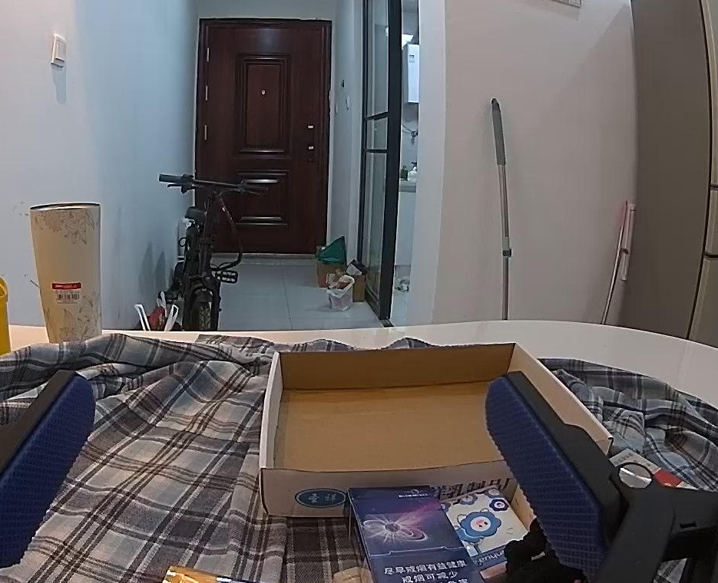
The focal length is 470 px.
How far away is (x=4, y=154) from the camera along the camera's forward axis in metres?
0.83

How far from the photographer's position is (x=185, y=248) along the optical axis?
2.49m

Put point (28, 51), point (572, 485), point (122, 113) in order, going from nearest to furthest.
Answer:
1. point (572, 485)
2. point (28, 51)
3. point (122, 113)

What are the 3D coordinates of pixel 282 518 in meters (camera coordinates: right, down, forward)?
(-0.042, 0.141, 0.266)

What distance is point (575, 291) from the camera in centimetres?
181.9

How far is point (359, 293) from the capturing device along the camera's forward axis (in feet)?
10.26

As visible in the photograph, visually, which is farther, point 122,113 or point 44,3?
point 122,113

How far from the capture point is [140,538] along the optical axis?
0.758 ft

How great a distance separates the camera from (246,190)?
2002 millimetres

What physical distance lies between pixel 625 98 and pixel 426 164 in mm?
953

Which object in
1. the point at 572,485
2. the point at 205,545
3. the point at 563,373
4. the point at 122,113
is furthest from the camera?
the point at 122,113

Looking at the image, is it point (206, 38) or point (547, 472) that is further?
point (206, 38)

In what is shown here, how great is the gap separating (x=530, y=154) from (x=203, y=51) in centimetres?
322.4

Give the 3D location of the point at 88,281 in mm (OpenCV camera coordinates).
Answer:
(-287, -5, 446)

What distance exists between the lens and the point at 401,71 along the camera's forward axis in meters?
2.42

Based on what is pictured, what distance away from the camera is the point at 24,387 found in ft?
0.99

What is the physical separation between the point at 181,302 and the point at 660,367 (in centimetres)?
200.7

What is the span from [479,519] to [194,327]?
5.866 ft

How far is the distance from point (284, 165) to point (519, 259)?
2.83m

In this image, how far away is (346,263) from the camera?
339.1cm

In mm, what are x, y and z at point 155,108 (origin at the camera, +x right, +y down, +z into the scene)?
(-1119, -1011, 2307)

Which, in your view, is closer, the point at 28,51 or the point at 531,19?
the point at 28,51

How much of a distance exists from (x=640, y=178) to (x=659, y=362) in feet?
5.11
